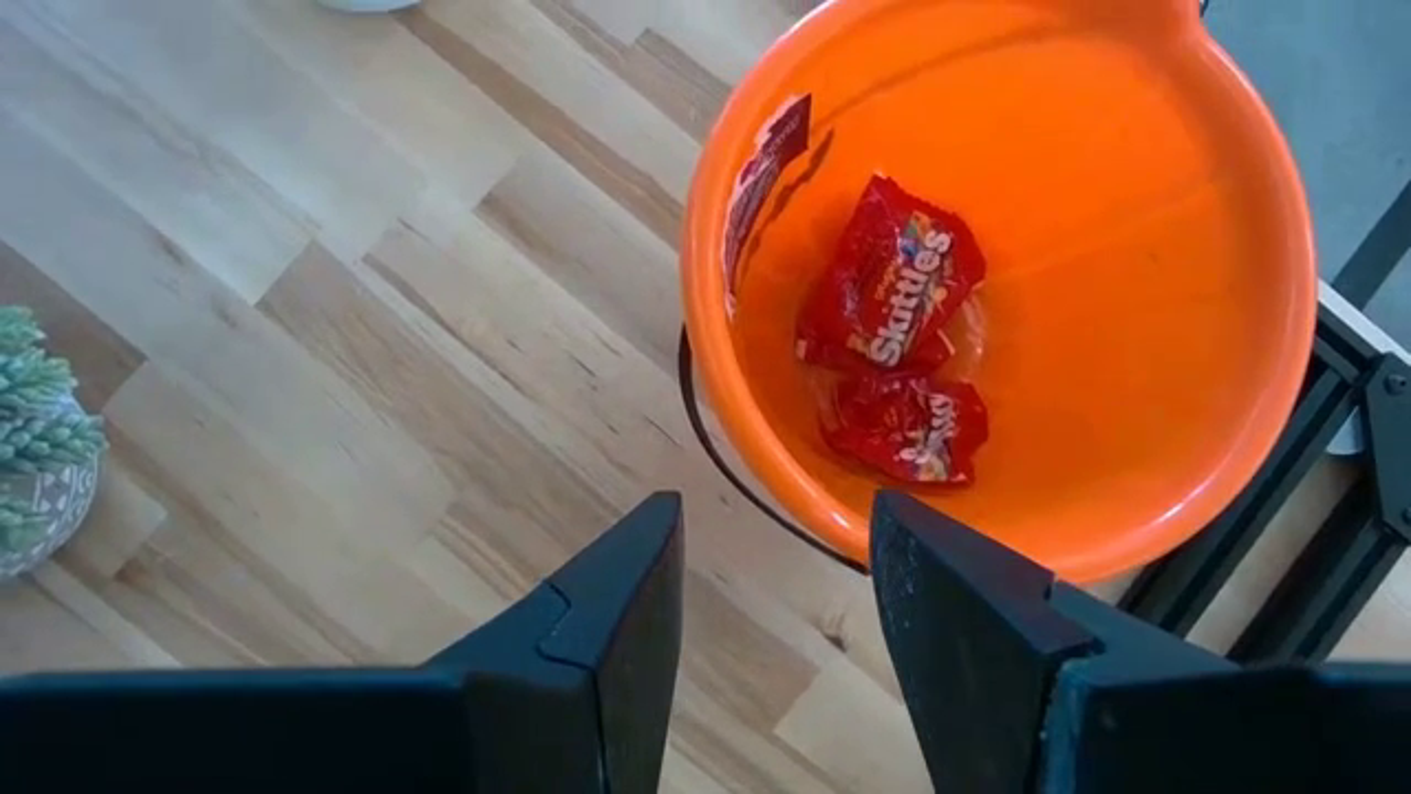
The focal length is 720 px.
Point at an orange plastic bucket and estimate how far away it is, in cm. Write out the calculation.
Pixel: (1235, 285)
Opposite edges: (684, 292), (1315, 292)
Apparent size = 1315 - 684 = 631 px
Actual size ~ 16.8 cm
Distance from the camera = focal length * actual size / apparent size = 720 * 16.8 / 631 = 19.2 cm
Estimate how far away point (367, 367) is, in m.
0.304
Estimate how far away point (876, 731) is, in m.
0.311
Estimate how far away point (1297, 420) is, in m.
0.309
